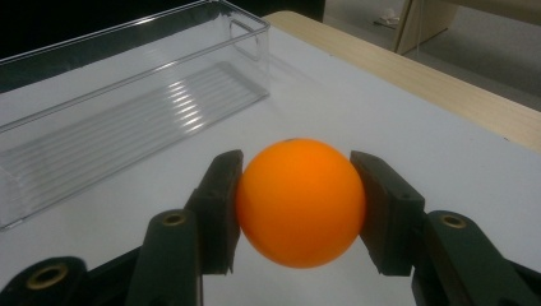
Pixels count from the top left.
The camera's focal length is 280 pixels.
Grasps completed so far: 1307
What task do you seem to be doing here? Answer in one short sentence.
I seem to be picking up a ball, perhaps to put it in the container.
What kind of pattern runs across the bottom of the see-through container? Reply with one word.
Ridges
depth of the spot at (443, 45)
about 1707mm
Say how far the orange ball at pixel (300, 202) is from the spot at (443, 45).
about 2073mm
Between the spot at (237, 144) and the spot at (54, 35), what's the distance?
about 954mm
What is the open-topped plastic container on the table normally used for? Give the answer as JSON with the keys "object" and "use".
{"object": "clear plastic container", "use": "holding and organizing small items"}
Estimate the camera's range to the orange ball at pixel (300, 202).
about 66mm
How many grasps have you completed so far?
1307 grasps
